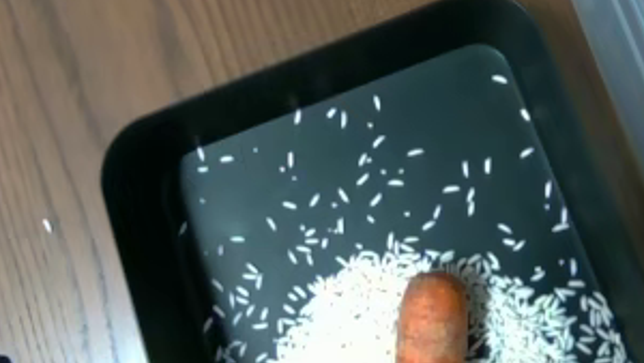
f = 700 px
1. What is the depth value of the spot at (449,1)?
27.4 centimeters
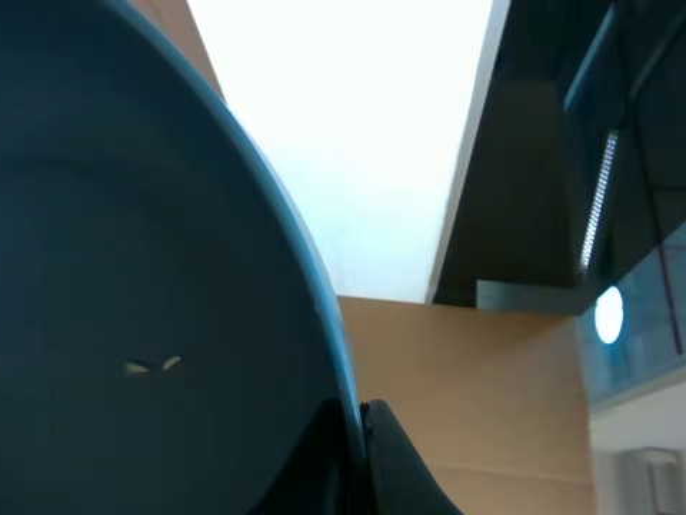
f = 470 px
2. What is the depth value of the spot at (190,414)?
14.2 centimeters
